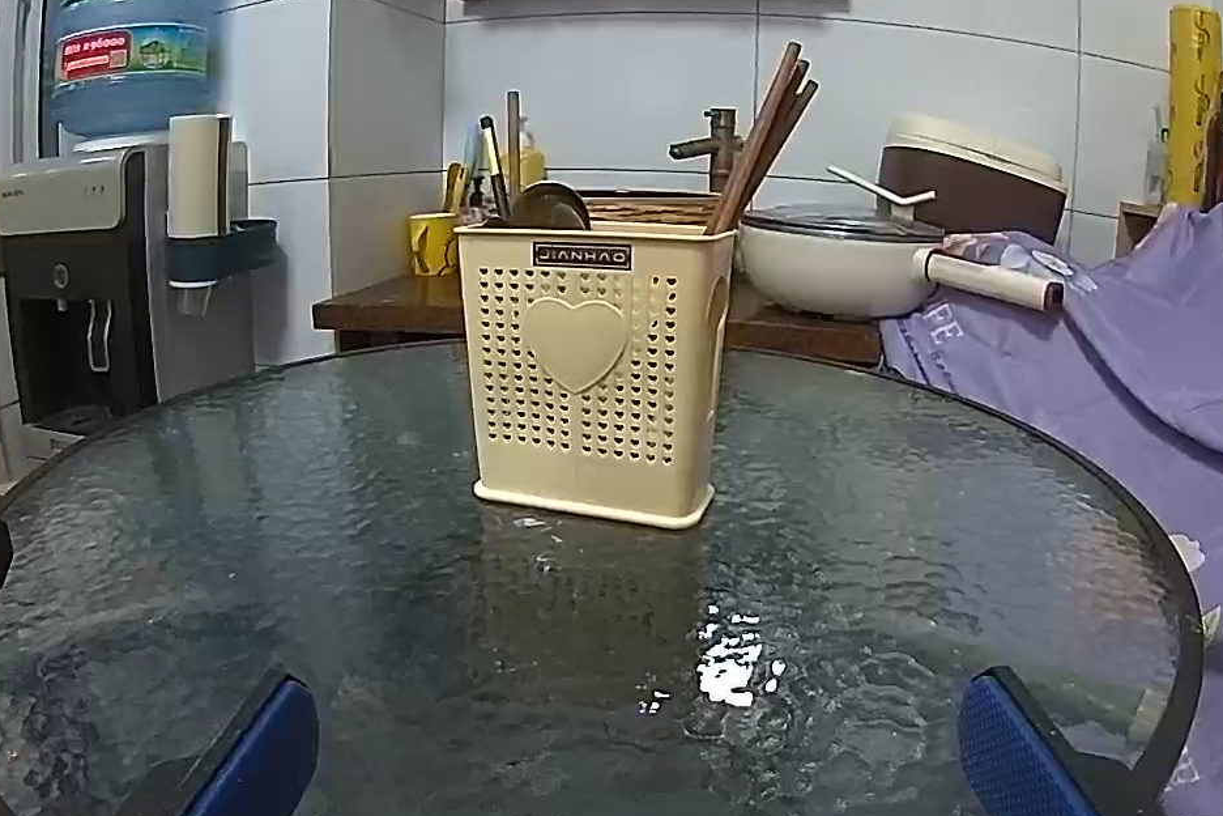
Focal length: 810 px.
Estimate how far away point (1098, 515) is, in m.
0.46
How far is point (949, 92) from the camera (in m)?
1.25
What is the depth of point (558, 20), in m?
1.34
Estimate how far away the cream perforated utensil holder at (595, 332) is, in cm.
44.6
